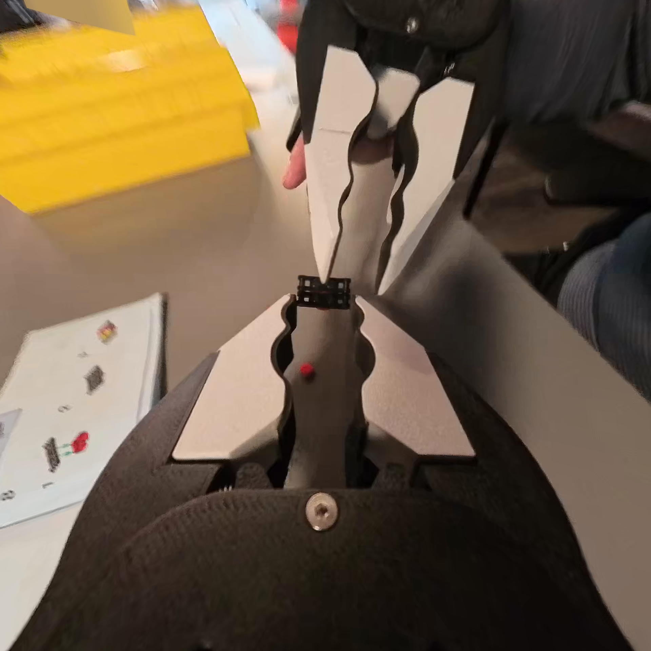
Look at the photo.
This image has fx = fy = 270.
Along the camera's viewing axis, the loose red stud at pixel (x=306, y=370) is 17.5 centimetres out.
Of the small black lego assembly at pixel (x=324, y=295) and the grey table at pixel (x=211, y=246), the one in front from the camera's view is the small black lego assembly.
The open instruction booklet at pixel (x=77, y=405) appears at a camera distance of 17.1 centimetres.
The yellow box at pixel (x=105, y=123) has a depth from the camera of 27.0 centimetres.
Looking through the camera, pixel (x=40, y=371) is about 19.2 centimetres away.
